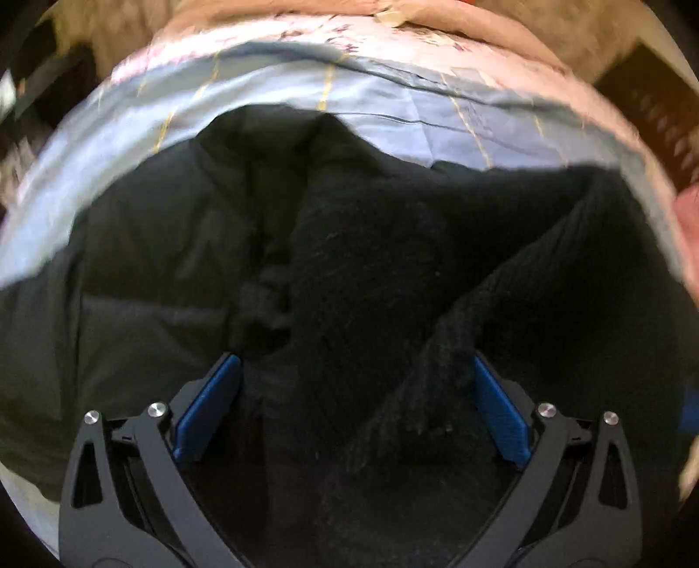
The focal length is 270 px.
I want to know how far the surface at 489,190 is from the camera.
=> 11.0 cm
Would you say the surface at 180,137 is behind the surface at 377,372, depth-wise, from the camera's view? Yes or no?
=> Yes
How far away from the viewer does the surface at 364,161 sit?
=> 10.5 cm
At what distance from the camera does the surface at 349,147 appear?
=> 10.5 cm
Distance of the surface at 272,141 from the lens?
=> 11.0 cm
